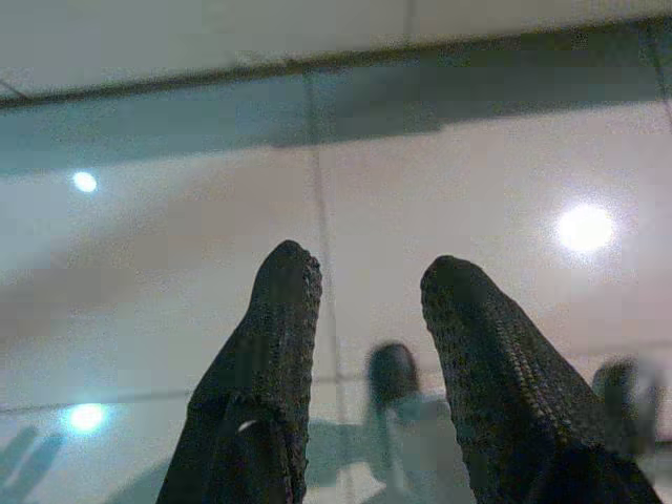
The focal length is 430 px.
[request] Which object, the spot at (286, 364) or the spot at (336, 277), has more distance to the camera?
[reply] spot at (336, 277)
[request] Relative to the camera, is the spot at (312, 118) nearer than the spot at (281, 437)?
[reply] Nope
[request] Find the depth of the spot at (257, 55). Use centimetres.
[reply] 61.2
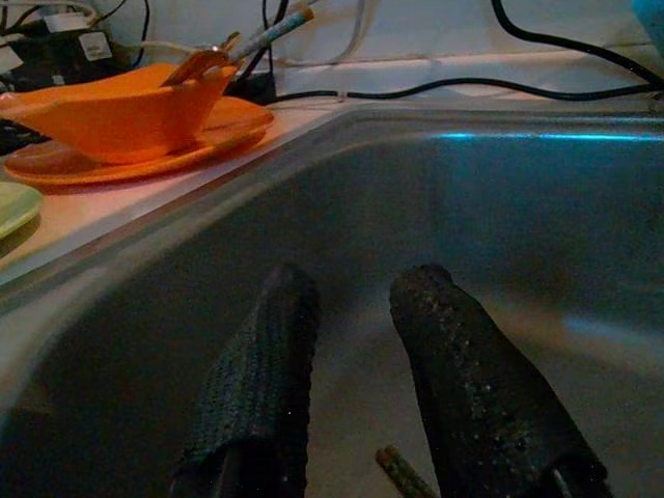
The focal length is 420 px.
[request] Relative to the camera, is the spot at (297, 175) nearer than the spot at (110, 222)?
[reply] Nope
[request] Find the depth of the spot at (354, 140). Use centimetres.
[reply] 32.2
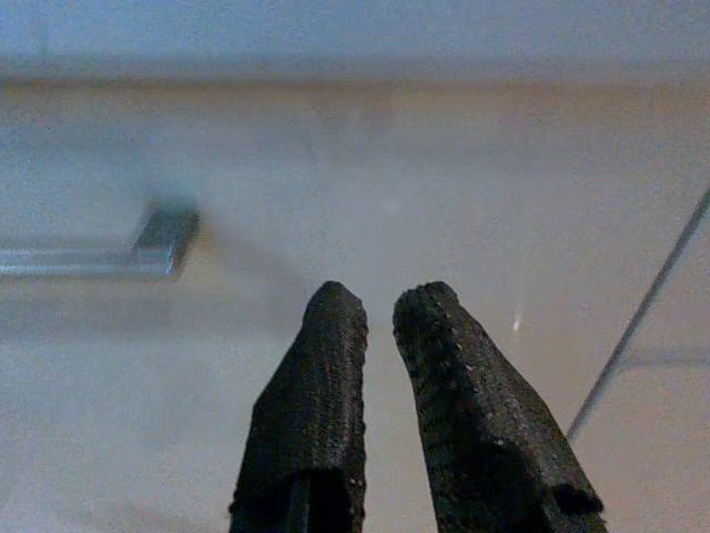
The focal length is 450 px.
[request] Relative to the camera, is the spot at (296, 27) nearer than the spot at (682, 225)?
[reply] Yep
[request] Find the depth of the spot at (690, 277). Use centimetres.
[reply] 19.3
